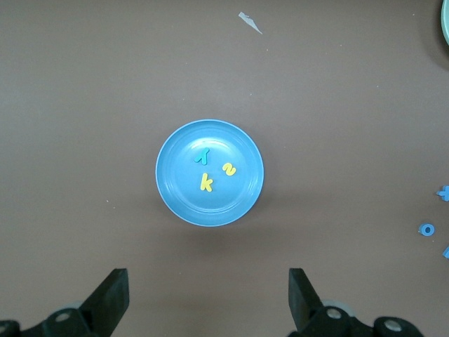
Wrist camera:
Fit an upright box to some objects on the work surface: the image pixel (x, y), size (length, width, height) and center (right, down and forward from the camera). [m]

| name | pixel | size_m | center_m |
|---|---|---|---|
| blue plate | [210, 173] | [0.193, 0.192, 0.021] | [-0.027, 0.009, 0.511] |

